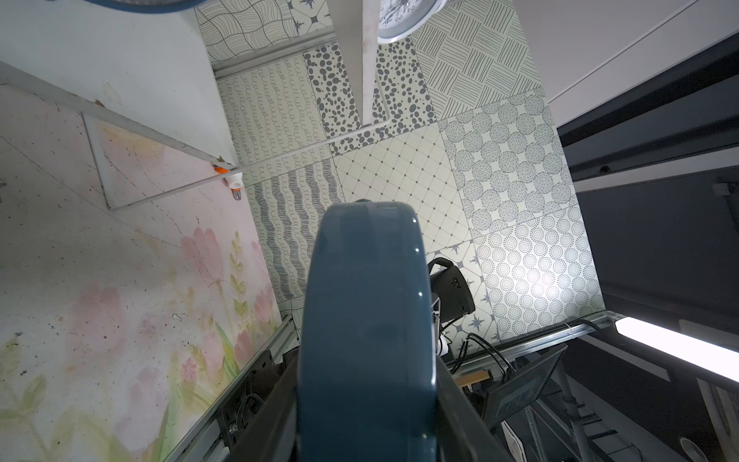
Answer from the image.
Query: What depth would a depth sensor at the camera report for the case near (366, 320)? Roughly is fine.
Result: 74 millimeters
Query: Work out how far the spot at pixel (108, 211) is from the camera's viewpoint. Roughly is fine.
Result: 313 millimeters
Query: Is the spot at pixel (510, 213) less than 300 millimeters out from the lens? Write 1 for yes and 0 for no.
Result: 0
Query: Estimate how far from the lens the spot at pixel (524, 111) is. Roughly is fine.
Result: 792 millimeters
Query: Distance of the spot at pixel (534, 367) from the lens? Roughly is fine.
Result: 652 millimeters
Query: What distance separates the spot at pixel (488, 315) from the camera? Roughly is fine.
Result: 801 millimeters
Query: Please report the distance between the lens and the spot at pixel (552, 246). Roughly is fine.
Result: 793 millimeters
